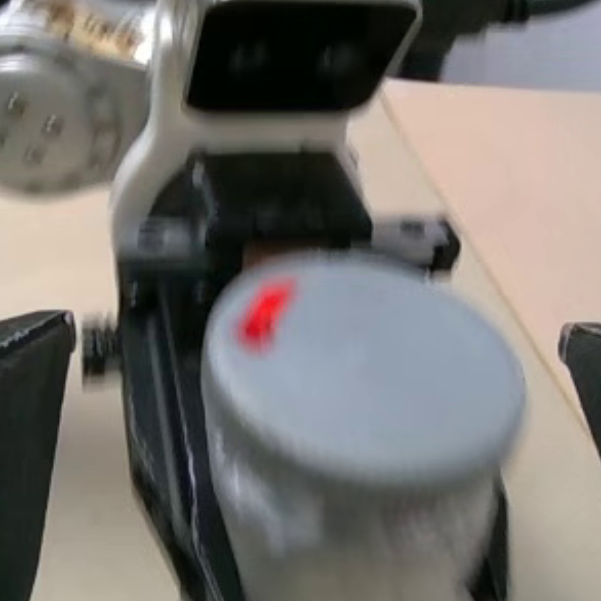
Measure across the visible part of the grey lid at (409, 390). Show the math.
Actual size: about 4.5 cm
Edges: (212, 314), (516, 432)
Size in the image = sqrt((516 - 212)^2 + (432 - 314)^2) = 326 px
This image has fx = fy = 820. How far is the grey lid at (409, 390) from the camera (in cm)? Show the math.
Depth = focal length * actual size / size in the image = 820 * 4.5 / 326 = 11.3 cm
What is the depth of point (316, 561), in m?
0.106
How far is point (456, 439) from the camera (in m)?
0.103
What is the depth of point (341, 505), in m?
0.101
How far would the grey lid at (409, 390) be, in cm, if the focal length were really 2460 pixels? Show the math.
Depth = focal length * actual size / size in the image = 2460 * 4.5 / 326 = 34.0 cm
